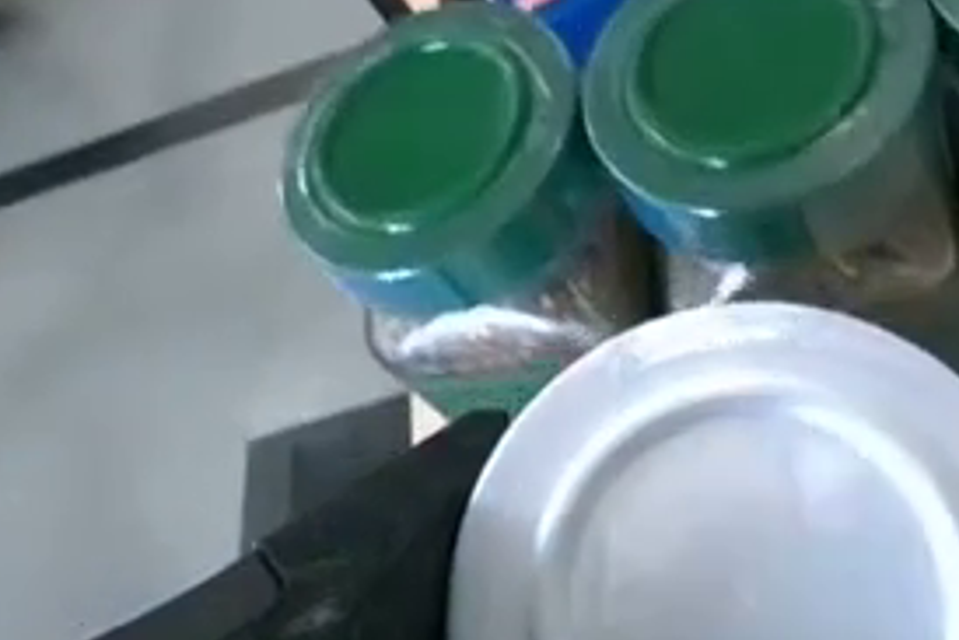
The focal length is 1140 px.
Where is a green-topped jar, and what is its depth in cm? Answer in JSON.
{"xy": [764, 120], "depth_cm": 13.1}
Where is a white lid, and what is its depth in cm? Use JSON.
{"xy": [764, 585], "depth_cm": 7.8}
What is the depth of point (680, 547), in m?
0.08
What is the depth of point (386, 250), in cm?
14.5
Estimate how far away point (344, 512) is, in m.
0.08
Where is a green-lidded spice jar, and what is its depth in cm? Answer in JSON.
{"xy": [453, 208], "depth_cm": 14.2}
